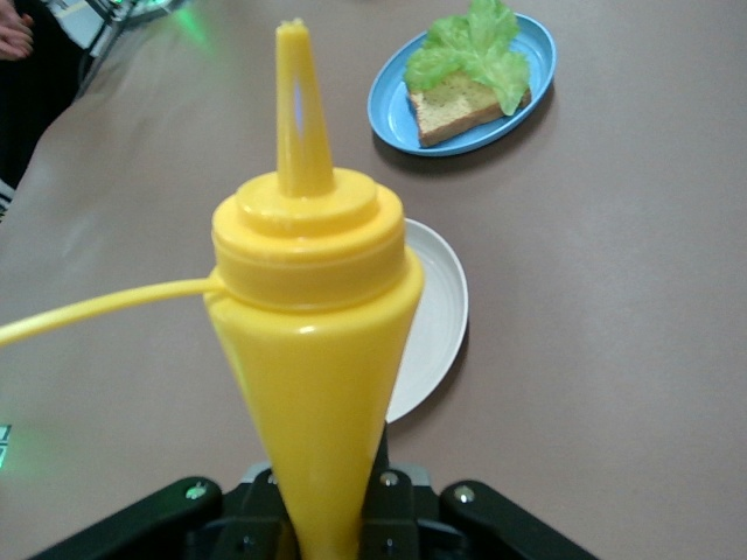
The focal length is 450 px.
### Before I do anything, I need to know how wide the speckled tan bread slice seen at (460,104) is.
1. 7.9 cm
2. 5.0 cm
1

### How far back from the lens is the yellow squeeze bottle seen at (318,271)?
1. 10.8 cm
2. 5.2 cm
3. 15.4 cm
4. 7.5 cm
4

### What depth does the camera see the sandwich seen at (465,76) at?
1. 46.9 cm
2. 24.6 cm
1

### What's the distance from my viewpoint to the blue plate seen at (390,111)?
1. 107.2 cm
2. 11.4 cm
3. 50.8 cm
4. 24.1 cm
3

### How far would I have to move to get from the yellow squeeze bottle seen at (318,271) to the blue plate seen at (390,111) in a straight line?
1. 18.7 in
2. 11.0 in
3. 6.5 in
1

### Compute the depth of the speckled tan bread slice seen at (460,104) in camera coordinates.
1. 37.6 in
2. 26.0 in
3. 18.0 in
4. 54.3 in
3

